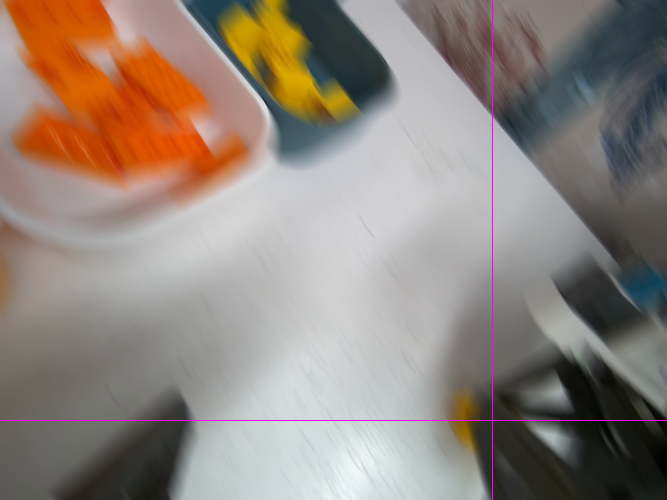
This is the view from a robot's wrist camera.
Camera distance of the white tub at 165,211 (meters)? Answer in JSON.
{"estimate_m": 0.160}
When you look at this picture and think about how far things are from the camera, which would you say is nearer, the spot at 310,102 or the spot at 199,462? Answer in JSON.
{"estimate": "spot at 199,462"}
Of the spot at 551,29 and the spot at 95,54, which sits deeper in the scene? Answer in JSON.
{"estimate": "spot at 551,29"}
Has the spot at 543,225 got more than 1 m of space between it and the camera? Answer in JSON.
{"estimate": false}
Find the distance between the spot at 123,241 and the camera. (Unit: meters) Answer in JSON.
{"estimate_m": 0.160}
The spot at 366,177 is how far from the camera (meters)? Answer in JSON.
{"estimate_m": 0.327}
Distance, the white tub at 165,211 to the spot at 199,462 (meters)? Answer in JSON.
{"estimate_m": 0.142}
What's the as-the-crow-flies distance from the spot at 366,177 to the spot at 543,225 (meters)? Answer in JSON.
{"estimate_m": 0.294}
